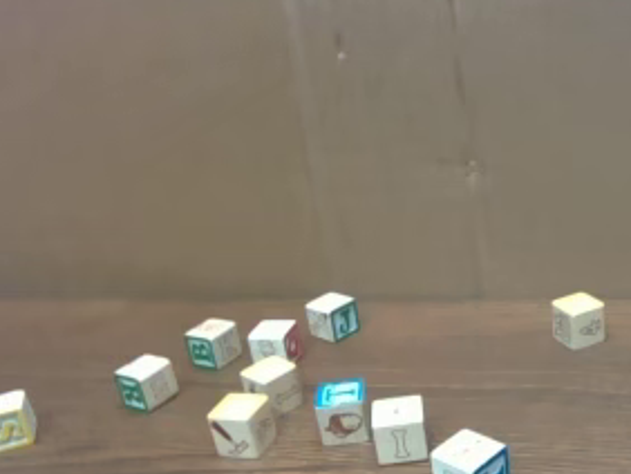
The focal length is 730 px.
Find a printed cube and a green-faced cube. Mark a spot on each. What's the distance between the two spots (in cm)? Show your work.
Printed cube: pixel (471, 454), depth: about 39.0 cm
Green-faced cube: pixel (213, 340), depth: about 57.5 cm
Gap in the image plane: about 20.0 cm
Depth gap = 57.5 - 39.0 = 18.5 cm
Straight-line distance = sqrt(gap in the image plane^2 + depth gap^2) = sqrt(20.0^2 + 18.5^2) = 27.2 cm
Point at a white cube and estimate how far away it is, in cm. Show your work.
Position in the image: (397, 414)
Edge pixels: (395, 399), (403, 461)
Apparent span = sqrt((403 - 395)^2 + (461 - 399)^2) = 63 px
Real span: about 3.8 cm
Depth = focal length * real span / apparent span = 730 * 3.8 / 63 = 44.0 cm
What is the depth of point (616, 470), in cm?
41.0
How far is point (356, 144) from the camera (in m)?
0.63
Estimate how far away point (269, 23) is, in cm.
60.5
